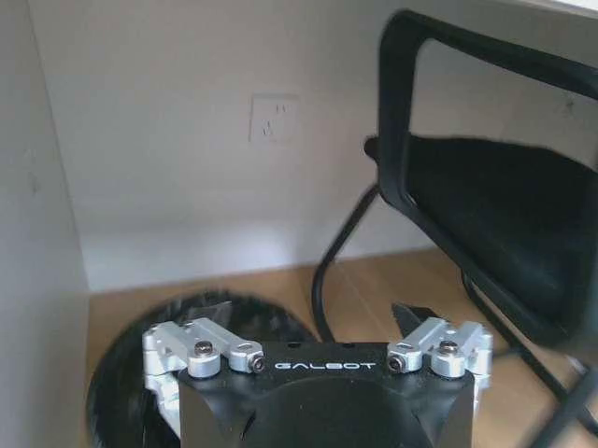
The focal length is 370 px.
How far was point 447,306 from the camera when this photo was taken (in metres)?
0.946

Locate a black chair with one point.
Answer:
(495, 214)

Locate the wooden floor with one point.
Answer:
(374,289)
